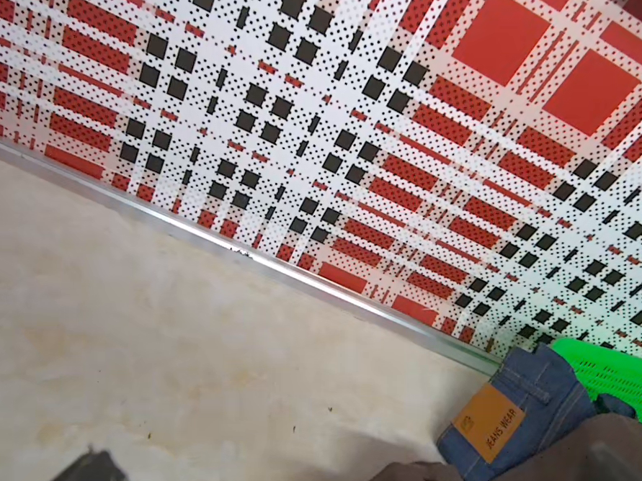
> What distance is the spot at pixel (220,353) from the camera at (metres)?
Roughly 0.493 m.
> I'd like the distance from the camera to the spot at pixel (66,334). [metres]
Roughly 0.438 m.
> How far is the spot at pixel (66,334) away from the spot at pixel (392,410) (metres)?
Roughly 0.330 m.
